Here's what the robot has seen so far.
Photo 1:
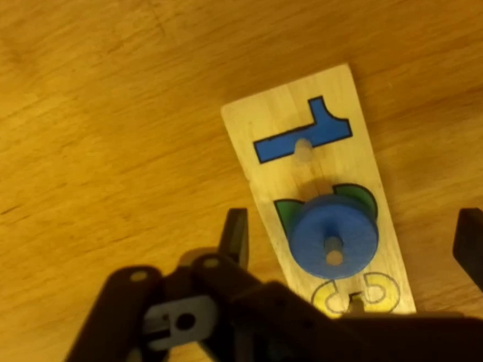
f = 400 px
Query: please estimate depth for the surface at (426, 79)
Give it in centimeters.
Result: 15.7 centimeters.
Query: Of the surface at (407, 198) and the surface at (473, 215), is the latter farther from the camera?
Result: No.
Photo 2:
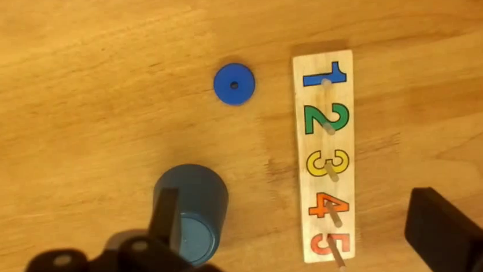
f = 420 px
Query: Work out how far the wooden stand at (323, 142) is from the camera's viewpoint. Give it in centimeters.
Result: 41.7 centimeters.
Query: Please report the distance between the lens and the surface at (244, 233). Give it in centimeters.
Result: 44.5 centimeters.
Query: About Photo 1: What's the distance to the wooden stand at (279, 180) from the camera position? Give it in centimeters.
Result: 17.8 centimeters.
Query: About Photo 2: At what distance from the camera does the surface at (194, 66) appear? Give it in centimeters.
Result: 39.4 centimeters.
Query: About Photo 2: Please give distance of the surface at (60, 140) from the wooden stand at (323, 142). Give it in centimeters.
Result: 25.7 centimeters.
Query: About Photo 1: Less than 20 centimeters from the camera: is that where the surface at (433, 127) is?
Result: Yes.
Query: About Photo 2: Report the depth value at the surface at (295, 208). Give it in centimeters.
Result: 43.9 centimeters.
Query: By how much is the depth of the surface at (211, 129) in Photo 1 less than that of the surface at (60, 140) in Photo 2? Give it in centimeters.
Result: 22.9 centimeters.
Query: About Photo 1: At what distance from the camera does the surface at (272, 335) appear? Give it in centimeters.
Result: 8.3 centimeters.
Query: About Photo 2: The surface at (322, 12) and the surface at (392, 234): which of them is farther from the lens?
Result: The surface at (392, 234).
